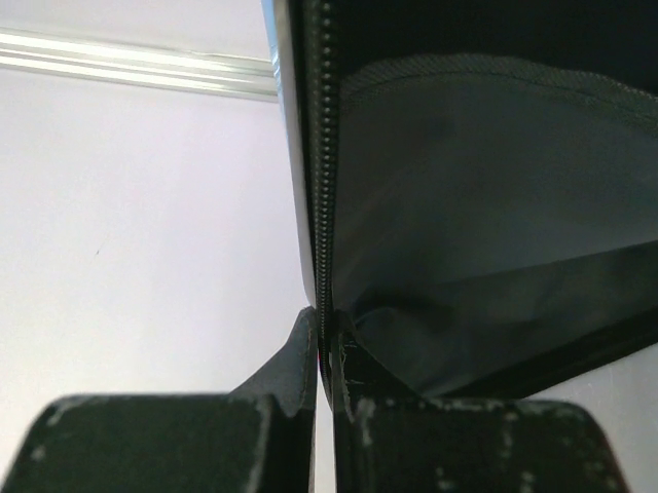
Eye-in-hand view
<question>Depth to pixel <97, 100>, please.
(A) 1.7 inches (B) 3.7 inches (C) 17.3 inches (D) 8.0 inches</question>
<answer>C</answer>
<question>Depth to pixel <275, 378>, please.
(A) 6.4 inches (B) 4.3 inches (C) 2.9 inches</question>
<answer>C</answer>
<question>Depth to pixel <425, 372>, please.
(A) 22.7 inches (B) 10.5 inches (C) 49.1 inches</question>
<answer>B</answer>
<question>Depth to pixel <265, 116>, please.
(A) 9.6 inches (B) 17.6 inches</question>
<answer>B</answer>
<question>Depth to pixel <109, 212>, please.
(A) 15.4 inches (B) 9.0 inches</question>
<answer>A</answer>
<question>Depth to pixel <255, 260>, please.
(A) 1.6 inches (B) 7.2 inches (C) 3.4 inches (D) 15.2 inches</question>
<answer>D</answer>
